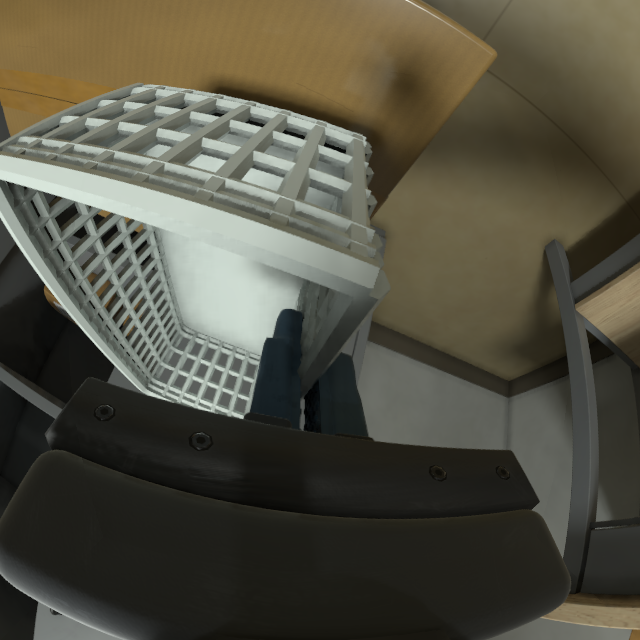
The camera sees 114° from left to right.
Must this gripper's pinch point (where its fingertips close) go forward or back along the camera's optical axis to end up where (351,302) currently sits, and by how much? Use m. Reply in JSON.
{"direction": "back", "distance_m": 0.093}

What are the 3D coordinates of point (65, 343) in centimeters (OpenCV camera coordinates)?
(-85.3, 7.9, 83.6)

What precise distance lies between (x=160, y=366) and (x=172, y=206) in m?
0.26

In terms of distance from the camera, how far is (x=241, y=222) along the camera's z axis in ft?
0.17

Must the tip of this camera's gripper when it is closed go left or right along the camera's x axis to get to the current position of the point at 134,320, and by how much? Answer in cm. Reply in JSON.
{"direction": "left", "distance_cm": 11.7}

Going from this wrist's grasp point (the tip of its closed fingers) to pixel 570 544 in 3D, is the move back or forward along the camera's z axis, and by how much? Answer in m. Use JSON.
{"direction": "forward", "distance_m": 0.193}

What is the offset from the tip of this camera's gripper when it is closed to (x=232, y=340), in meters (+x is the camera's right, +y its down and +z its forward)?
(-0.071, 0.013, 0.127)

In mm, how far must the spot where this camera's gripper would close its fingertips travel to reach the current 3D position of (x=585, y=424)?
630

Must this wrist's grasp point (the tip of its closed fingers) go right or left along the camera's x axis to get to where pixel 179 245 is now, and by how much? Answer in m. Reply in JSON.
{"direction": "left", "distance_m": 0.079}

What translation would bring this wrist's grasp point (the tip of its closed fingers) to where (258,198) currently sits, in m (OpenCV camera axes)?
(-0.005, -0.030, -0.091)

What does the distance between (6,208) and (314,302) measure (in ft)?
0.39

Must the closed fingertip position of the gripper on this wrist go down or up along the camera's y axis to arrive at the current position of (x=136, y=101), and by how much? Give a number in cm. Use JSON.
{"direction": "up", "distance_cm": 8.3}

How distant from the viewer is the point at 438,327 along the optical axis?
120.2 centimetres

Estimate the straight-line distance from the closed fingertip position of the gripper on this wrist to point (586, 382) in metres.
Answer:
0.65

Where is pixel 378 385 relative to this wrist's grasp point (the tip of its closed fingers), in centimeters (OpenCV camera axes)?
(22.8, 24.1, 102.5)

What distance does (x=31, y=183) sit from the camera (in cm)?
5.0

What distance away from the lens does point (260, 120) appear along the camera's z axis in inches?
3.69

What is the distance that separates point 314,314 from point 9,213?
0.382ft

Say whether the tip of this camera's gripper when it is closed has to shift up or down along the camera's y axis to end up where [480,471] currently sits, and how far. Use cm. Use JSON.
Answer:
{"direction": "down", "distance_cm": 3.1}

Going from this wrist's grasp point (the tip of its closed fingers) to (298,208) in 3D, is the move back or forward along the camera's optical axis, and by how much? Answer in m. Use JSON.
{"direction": "back", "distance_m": 0.091}
